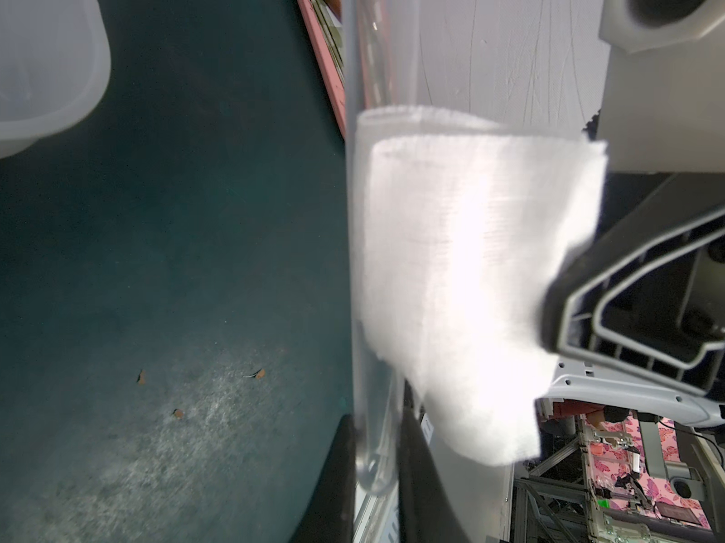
Question: The spot at pixel 541,202 is how far from the cloth at pixel 461,282, in mm? Format: JSON
Answer: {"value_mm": 21}

Question: I want to know how far the cloth at pixel 461,282 is from the camera. Use mm. Format: JSON
Answer: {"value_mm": 62}

Question: Check if the spot at pixel 215,292 is closer to camera than the spot at pixel 114,326. Format: JSON
Answer: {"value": false}

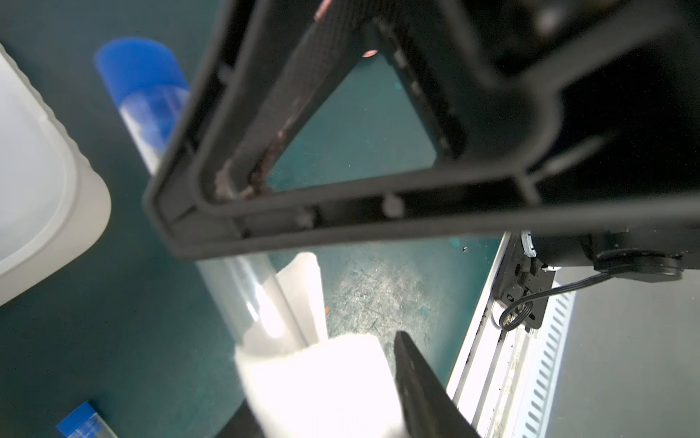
Question: The spot at pixel 203,22 is how far from the spot at pixel 159,300, in mm? Format: JSON
Answer: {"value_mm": 260}

Question: I want to know how far the spot at pixel 159,300 is from the camera. Use mm. Format: JSON
Answer: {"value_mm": 197}

Question: Check if the spot at pixel 183,422 is closer to camera than the spot at pixel 203,22. Format: JSON
Answer: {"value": true}

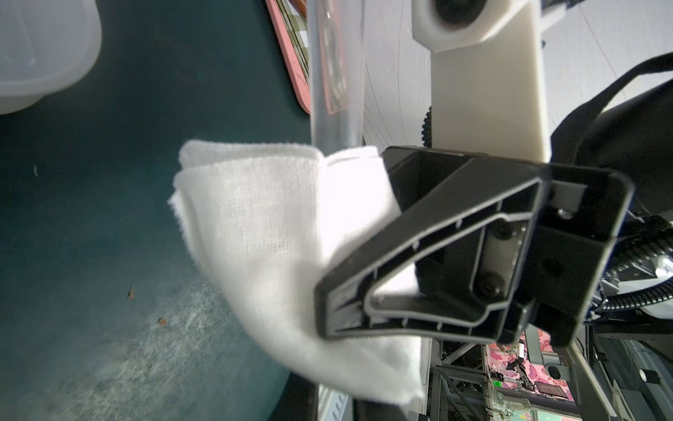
Question: The spot at pixel 181,315 is how far from the spot at pixel 163,129, in mm? Format: JSON
Answer: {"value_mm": 151}

Question: I want to know how far the spot at pixel 181,315 is from the camera. Use mm. Format: JSON
Answer: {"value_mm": 199}

Question: Check if the spot at pixel 163,129 is closer to camera than the spot at pixel 530,227. Format: JSON
Answer: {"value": false}

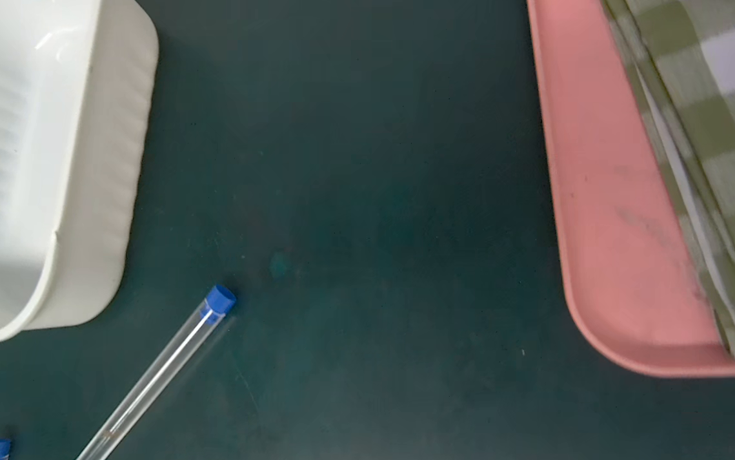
Question: The pink tray at pixel 615,177 is how far from the spot at pixel 601,386, in mm? Format: JSON
Answer: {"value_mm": 90}

Question: I want to know how far the spot at pixel 71,4 is from the camera. Use mm. Format: JSON
Answer: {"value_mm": 335}

Question: Check if the spot at pixel 601,386 is closer to camera than the spot at pixel 195,25. Format: JSON
Answer: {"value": true}

